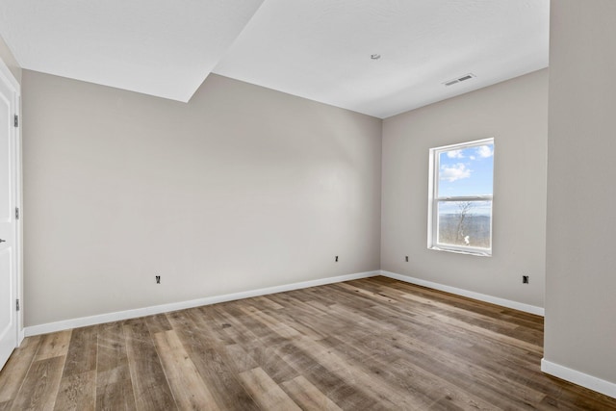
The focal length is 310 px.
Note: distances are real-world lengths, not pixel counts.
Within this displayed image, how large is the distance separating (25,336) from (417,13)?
4.51 meters

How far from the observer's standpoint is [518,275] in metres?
3.75

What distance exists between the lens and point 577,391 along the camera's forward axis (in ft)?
6.69

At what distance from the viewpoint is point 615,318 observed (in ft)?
6.47

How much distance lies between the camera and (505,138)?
12.7 ft

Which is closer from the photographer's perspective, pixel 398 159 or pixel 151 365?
pixel 151 365

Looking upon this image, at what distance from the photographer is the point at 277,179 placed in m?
4.39

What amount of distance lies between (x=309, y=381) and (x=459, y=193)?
3.51 m

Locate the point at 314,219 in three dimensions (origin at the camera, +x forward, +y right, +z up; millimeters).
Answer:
(4781, 97, -225)

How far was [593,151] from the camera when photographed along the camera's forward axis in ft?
6.76

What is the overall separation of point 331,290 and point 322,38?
328 cm

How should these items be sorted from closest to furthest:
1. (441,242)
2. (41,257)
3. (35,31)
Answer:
(35,31) → (41,257) → (441,242)

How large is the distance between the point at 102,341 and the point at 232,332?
1.14m

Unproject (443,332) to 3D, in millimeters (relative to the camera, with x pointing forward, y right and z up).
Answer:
(3016, 1327, -1247)

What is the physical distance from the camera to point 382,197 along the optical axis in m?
5.59

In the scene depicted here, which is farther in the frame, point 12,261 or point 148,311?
point 148,311

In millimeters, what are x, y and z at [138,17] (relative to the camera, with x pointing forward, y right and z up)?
(2043, -1130, 1248)

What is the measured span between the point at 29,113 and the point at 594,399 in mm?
4985

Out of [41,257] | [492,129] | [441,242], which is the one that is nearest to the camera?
[41,257]

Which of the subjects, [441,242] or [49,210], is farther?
[441,242]

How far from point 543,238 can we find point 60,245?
5182 mm

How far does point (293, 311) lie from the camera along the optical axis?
3.60 m

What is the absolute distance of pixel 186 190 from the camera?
3674 millimetres
